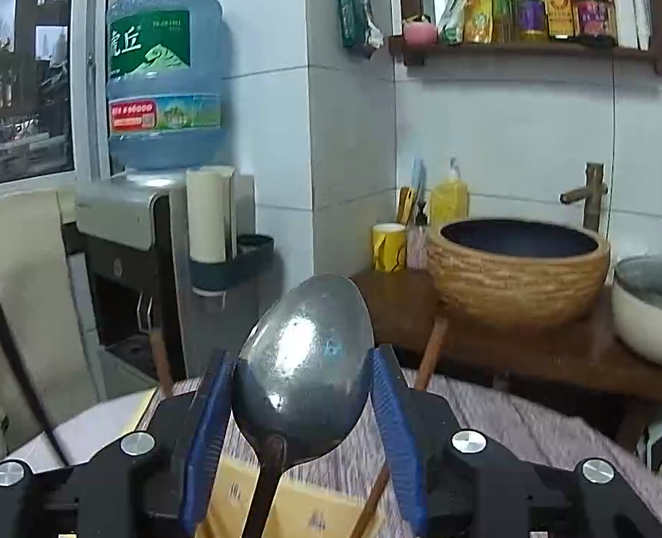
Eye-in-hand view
Q1. Where along the depth axis is the point at 205,347, counting from the camera (m)? Return JSON.
A1. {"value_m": 0.925}

Q2. Out of the point at 282,378 and the point at 83,37, which is closer in? Return JSON.
A2. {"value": "point at 282,378"}

Q3. Which is nearer to the camera, would you say: the point at 525,75 or the point at 641,390? Return JSON.
A3. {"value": "point at 641,390"}

Q4. How far off is the point at 345,237 from whoever took this picture (m)? Return JSON.
A4. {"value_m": 1.027}

